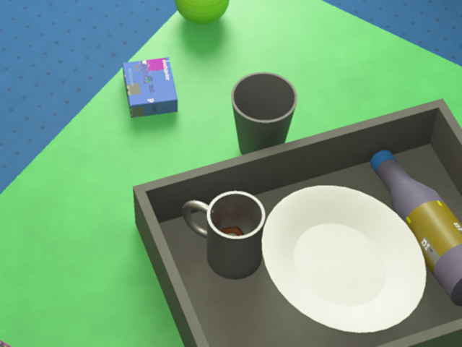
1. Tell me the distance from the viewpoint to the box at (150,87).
5.3 feet.
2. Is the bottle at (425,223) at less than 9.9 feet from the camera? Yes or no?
Yes.
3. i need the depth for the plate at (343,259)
4.7 feet.
